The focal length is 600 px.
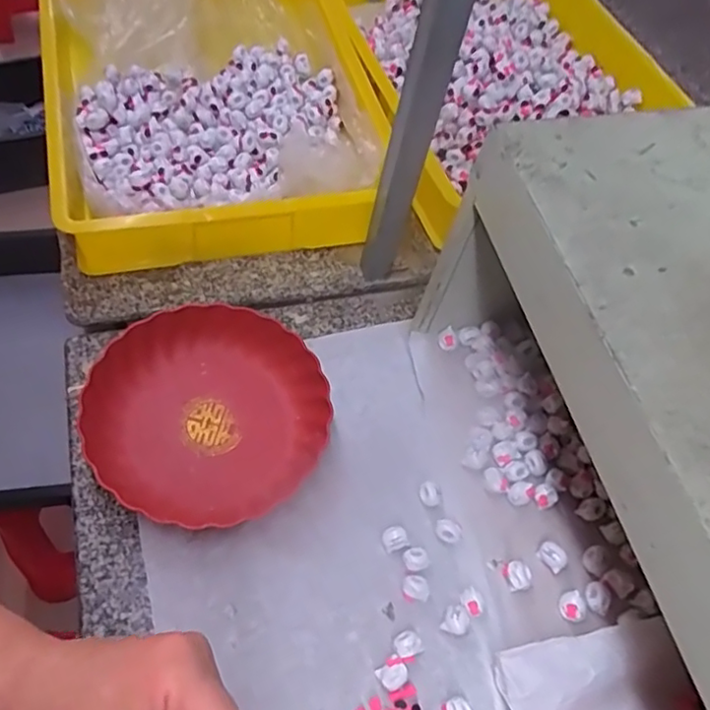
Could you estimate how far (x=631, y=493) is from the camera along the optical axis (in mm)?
375

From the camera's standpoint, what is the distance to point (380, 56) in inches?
36.46

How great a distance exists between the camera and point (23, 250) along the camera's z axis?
0.948m

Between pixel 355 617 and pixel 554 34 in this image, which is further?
pixel 554 34

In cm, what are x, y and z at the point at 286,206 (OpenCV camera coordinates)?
(-8.1, -16.6, 68.5)

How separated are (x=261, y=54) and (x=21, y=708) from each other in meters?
0.943

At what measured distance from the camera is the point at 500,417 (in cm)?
65.2

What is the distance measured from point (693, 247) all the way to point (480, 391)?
26.7 centimetres

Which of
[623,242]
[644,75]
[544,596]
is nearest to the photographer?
[623,242]

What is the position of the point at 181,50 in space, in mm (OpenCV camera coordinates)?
(-271, -467, 932)

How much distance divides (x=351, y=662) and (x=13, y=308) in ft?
2.676

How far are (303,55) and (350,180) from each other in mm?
336

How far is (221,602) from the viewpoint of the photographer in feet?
1.750

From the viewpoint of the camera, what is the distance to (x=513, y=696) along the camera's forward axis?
19.25 inches

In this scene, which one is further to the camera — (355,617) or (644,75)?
(644,75)

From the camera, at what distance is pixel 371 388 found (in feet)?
2.227

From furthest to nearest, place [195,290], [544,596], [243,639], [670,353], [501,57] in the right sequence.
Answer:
[501,57], [195,290], [544,596], [243,639], [670,353]

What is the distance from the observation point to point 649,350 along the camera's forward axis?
39.3cm

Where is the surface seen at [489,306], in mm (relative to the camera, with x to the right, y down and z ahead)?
(148, -52, 703)

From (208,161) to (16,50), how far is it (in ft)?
6.735

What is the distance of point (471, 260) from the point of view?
23.89 inches

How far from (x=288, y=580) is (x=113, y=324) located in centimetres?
35.6
